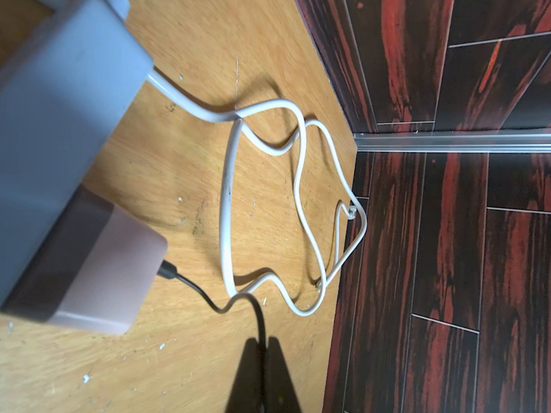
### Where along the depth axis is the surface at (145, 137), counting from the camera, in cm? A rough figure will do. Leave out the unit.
14

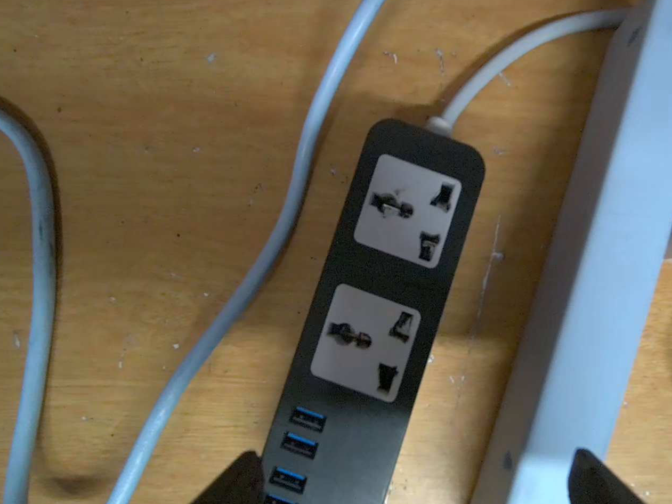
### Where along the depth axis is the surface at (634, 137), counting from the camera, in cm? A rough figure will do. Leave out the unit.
11

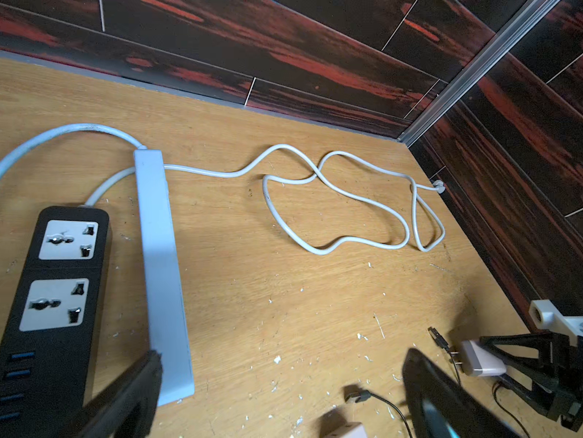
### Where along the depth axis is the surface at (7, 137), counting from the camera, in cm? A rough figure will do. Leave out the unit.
23

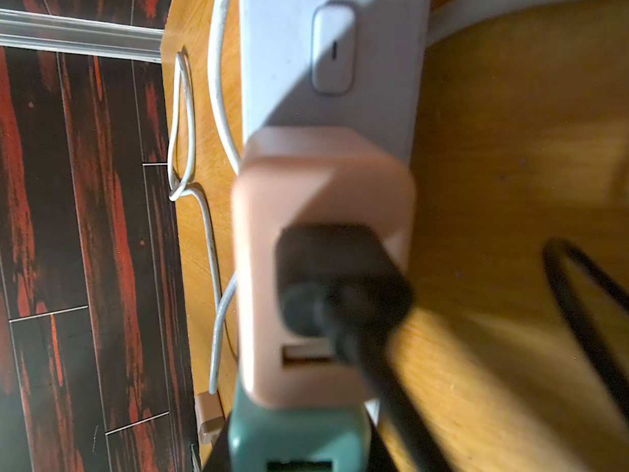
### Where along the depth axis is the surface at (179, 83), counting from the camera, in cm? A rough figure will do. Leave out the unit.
41

